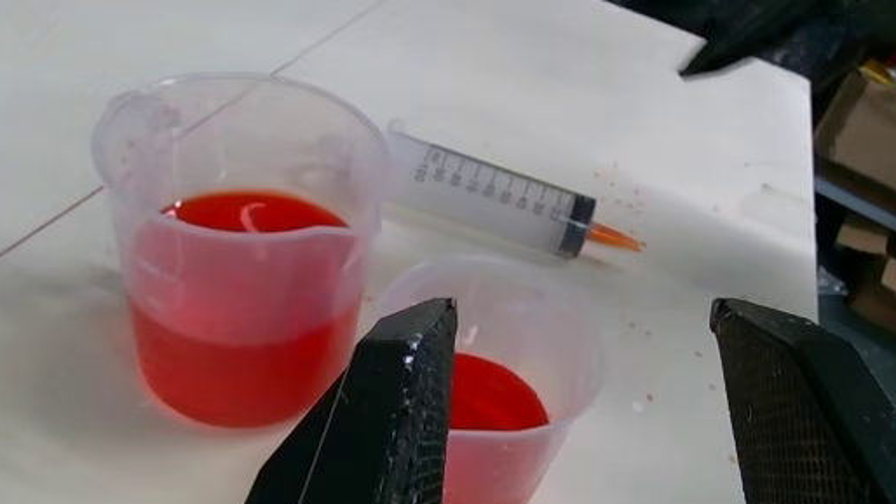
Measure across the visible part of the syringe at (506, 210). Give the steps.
Real span ≈ 3.6 cm
Opposite edges: (498, 236), (519, 175)
Span in the image = √((519 - 498)² + (236 - 175)²) = 65 px
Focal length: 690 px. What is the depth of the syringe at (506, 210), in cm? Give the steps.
Depth = focal length × real span / span in the image = 690 × 3.6 / 65 = 38.2 cm
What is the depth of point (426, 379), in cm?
8.0
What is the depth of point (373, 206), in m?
0.263
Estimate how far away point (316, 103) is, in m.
0.271
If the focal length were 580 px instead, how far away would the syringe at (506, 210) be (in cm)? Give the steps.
Depth = focal length × real span / span in the image = 580 × 3.6 / 65 = 32.1 cm
